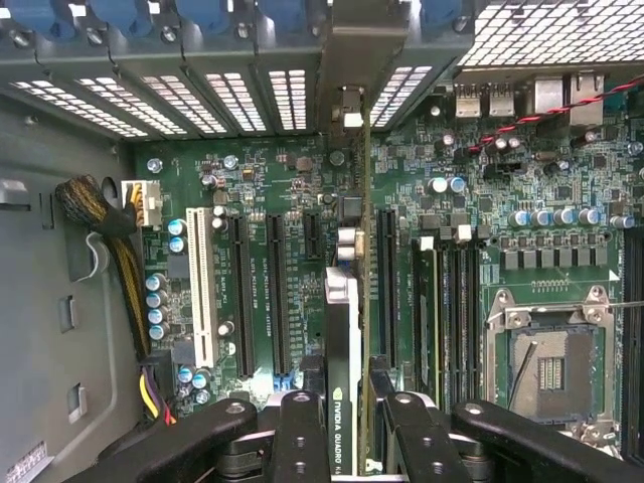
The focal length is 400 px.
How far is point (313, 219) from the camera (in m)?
0.214
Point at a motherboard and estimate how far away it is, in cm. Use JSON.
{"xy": [497, 244], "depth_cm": 22.6}
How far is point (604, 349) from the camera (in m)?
0.231
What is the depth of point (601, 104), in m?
0.193
